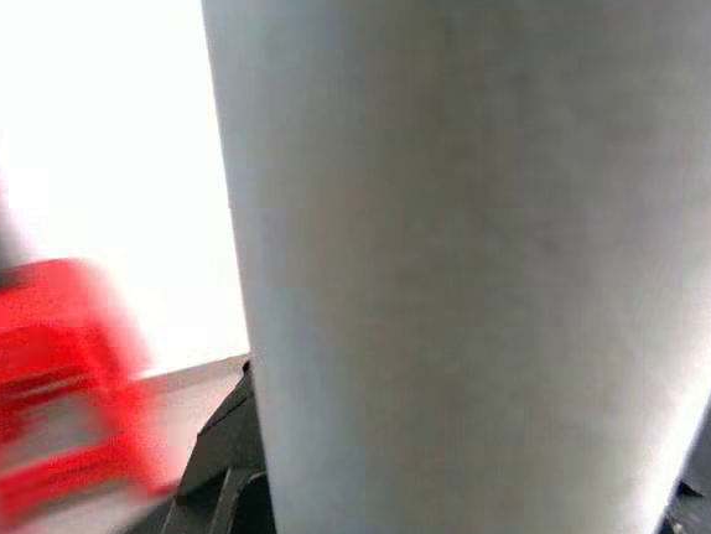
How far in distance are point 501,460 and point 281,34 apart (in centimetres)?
4.6

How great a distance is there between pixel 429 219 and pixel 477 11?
1.6 centimetres

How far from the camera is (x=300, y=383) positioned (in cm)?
5.5

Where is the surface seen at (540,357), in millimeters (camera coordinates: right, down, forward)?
(17, 8, 46)

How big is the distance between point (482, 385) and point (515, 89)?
27 millimetres

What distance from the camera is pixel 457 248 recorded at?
1.66 inches

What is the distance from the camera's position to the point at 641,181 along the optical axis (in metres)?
0.040

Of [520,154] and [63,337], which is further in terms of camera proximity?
[63,337]

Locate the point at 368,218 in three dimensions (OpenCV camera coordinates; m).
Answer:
(0.001, -0.004, 0.043)

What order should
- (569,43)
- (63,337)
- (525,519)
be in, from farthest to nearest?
1. (63,337)
2. (525,519)
3. (569,43)

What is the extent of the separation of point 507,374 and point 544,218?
0.61 inches

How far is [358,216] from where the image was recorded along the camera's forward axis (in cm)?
4.3

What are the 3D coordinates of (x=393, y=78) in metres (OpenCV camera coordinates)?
(0.003, -0.014, 0.038)

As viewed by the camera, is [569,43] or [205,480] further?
[205,480]

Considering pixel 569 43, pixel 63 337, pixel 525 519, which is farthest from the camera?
pixel 63 337

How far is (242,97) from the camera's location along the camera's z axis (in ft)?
0.152

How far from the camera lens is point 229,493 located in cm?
6.1

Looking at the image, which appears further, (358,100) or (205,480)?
(205,480)

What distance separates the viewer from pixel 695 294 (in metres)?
0.046

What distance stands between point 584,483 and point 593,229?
0.031m

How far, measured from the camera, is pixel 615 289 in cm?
4.4

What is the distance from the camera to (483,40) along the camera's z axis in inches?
1.43
